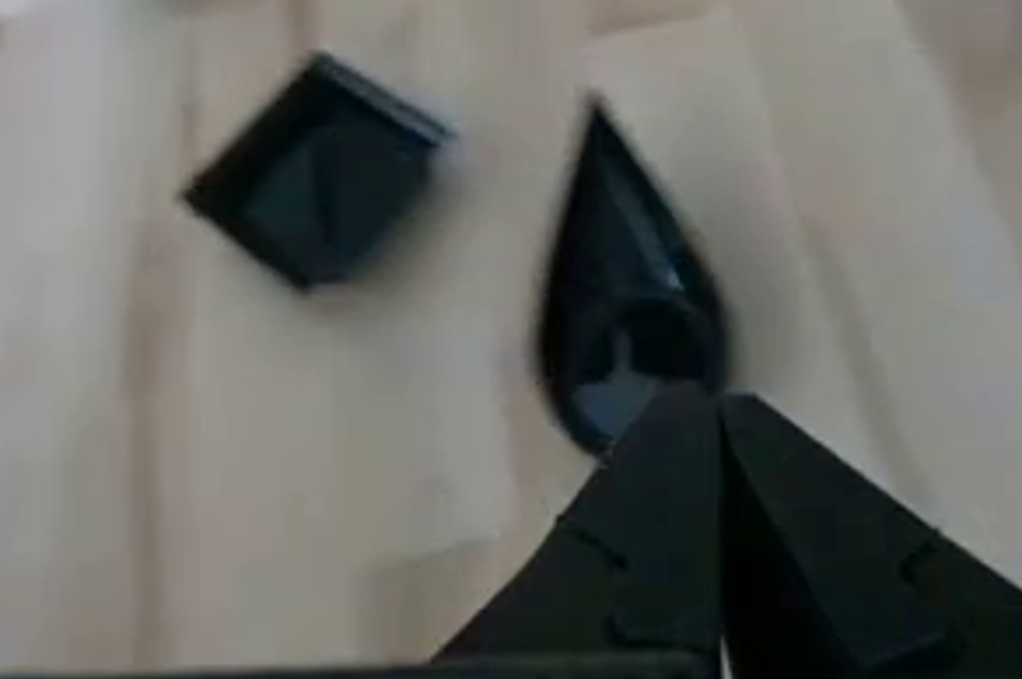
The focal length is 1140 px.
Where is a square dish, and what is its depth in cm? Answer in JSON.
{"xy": [323, 169], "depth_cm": 33.2}
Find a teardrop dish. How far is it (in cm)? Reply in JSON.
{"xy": [624, 288], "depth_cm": 28.5}
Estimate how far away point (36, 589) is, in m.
0.30
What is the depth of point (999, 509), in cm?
25.1
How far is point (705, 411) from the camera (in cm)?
10.0
